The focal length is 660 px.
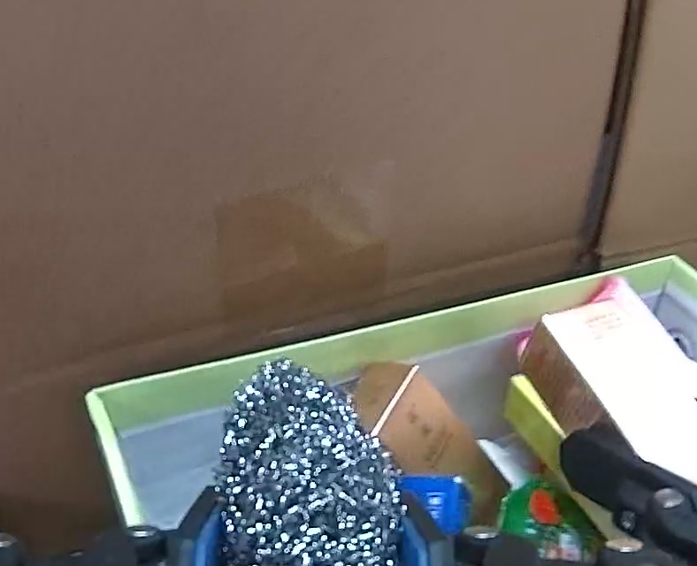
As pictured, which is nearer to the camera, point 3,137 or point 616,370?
point 3,137

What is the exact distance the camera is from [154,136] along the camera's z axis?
192mm

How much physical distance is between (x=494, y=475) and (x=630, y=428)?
64mm

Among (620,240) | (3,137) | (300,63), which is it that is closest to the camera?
(3,137)

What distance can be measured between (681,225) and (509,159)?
0.166m

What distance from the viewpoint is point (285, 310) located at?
0.814ft

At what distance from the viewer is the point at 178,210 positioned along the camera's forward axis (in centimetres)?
20.7

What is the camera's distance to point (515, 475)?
259mm

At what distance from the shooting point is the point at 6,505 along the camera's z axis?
220 mm

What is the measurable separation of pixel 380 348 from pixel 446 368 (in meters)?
0.033

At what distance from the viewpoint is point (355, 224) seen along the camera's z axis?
245mm

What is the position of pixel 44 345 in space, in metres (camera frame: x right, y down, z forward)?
(-0.102, 0.020, 0.203)

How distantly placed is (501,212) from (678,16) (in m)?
0.144

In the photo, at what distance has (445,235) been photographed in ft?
0.892

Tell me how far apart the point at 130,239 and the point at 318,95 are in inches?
3.07

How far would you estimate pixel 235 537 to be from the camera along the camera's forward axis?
0.392ft

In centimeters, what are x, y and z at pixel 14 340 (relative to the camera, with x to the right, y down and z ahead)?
(-11.0, 1.7, 19.6)

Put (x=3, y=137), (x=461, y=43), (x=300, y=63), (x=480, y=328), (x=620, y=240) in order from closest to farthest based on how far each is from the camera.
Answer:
(x=3, y=137)
(x=300, y=63)
(x=461, y=43)
(x=480, y=328)
(x=620, y=240)

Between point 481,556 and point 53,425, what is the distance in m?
0.177

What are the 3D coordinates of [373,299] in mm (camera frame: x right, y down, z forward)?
(10, 7, 269)

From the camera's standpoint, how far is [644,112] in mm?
297

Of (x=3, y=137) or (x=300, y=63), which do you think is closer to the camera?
(x=3, y=137)

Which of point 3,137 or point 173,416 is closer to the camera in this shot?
point 3,137
